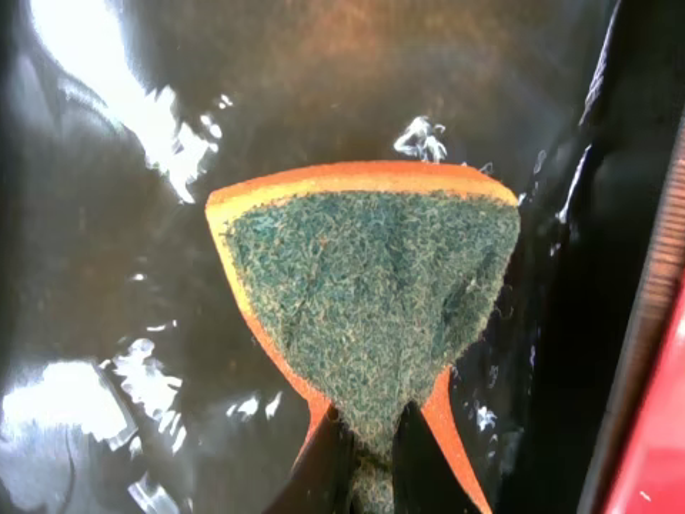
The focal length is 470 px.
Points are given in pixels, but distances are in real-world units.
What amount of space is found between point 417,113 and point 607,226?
0.064 m

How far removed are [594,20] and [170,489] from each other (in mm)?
198

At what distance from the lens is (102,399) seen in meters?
0.145

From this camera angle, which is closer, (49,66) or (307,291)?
(307,291)

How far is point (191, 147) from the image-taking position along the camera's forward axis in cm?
13.6

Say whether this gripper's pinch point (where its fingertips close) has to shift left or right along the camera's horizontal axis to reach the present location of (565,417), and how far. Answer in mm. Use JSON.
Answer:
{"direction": "right", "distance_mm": 61}

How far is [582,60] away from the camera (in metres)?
0.138

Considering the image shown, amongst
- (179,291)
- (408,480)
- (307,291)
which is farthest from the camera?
(179,291)

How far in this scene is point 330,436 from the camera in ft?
0.246

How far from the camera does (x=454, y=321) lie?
0.092 meters

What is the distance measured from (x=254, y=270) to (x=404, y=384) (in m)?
0.036

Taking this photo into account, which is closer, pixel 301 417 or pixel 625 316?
pixel 625 316

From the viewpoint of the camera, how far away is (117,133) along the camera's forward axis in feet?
0.441

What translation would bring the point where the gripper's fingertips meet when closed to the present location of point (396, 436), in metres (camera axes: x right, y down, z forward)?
(0.003, -0.002, -0.014)

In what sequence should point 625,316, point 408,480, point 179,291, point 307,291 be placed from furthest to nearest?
point 179,291 → point 625,316 → point 307,291 → point 408,480

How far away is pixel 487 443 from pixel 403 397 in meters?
0.089

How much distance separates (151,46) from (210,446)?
120mm

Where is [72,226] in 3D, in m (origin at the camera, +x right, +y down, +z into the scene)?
(-0.077, -0.009, 0.137)

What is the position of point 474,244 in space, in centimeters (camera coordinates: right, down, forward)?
(2.7, -0.2, 9.1)

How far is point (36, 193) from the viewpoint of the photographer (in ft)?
0.444

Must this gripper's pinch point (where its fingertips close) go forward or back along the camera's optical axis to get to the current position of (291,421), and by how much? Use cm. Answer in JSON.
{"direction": "forward", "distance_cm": 5.6}

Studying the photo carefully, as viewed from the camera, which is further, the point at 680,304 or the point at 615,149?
the point at 680,304

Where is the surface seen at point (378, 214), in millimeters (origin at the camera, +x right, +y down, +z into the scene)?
(7, -8, 90)

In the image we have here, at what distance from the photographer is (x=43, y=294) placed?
14.0 cm

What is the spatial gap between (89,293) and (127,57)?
68mm

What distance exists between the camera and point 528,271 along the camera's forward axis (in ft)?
0.484

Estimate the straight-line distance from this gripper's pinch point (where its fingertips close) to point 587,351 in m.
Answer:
0.074
